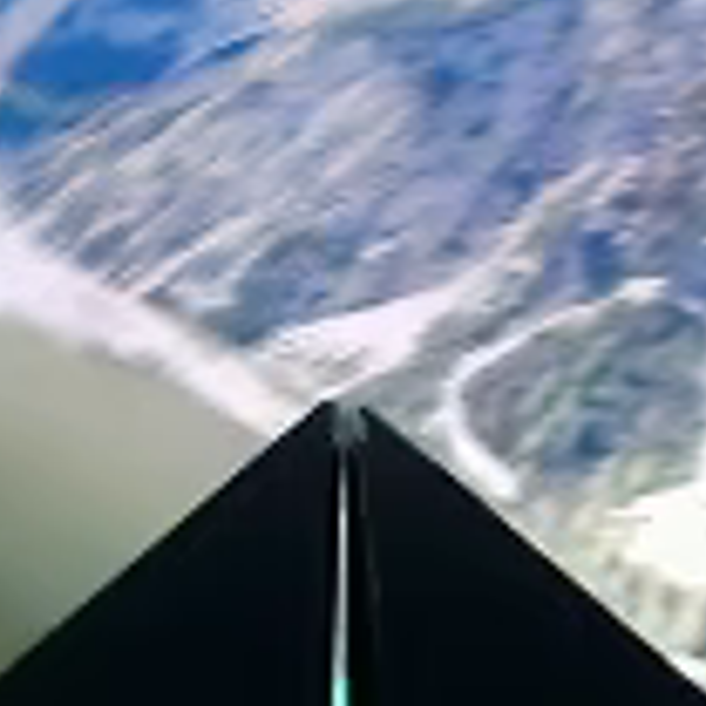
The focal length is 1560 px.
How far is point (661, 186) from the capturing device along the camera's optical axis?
34.3cm

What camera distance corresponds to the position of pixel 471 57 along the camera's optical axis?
38.8cm

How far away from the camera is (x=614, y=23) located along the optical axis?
38.5 centimetres

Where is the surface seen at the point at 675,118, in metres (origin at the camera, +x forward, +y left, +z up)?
(0.357, -0.074, 0.054)

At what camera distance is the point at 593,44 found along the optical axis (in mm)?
381

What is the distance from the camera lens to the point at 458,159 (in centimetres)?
36.4

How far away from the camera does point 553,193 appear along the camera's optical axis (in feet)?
1.147

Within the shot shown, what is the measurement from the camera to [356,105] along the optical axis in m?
0.386

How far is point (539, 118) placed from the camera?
0.368 meters

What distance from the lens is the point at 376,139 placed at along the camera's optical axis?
1.233 feet

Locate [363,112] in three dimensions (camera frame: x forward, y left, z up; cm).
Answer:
(38.4, -0.3, 6.0)
